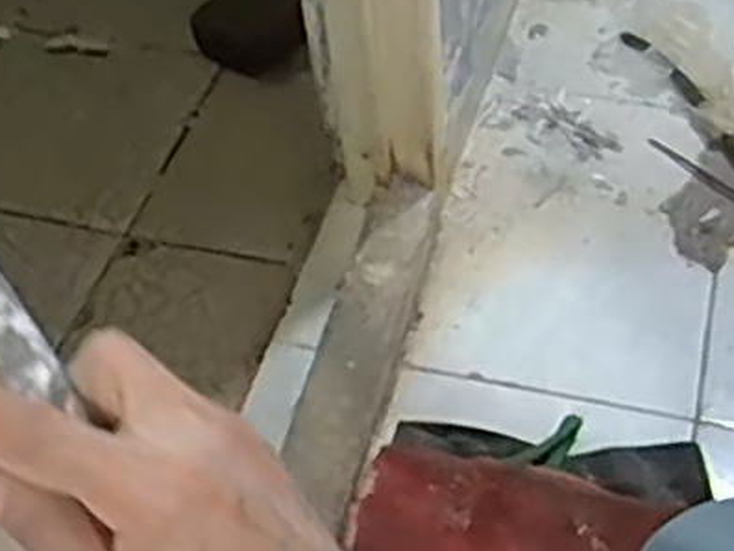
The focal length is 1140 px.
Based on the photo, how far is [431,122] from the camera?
1.075 meters

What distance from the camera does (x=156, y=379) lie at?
1.203 ft

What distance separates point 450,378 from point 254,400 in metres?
0.189

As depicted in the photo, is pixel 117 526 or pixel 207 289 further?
pixel 207 289

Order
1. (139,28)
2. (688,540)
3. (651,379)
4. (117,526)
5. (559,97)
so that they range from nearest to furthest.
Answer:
(117,526)
(688,540)
(651,379)
(559,97)
(139,28)

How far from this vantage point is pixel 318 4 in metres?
1.057

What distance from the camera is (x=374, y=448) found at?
1030 millimetres

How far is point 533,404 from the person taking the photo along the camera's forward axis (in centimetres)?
103.7

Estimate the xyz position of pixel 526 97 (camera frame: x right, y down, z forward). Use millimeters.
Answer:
(182, -205, 1298)

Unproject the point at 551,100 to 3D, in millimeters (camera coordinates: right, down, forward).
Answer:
(211, -199, 1288)

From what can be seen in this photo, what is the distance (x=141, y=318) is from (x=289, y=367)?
185mm

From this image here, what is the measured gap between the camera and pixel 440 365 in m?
1.080

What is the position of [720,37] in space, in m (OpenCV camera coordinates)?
(0.401, -0.270, 1.273)

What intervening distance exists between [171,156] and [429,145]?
1.131 feet

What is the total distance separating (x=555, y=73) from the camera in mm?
1312

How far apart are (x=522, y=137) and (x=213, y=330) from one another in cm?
39.6

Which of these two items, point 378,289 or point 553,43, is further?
point 553,43

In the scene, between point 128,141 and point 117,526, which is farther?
point 128,141

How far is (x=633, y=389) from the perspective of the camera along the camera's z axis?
103.8 cm

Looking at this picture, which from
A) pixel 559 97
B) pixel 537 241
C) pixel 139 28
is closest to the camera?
pixel 537 241

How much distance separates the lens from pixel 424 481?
95.5 centimetres

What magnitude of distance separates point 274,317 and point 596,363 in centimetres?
32.7

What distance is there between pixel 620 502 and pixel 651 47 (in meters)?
0.579
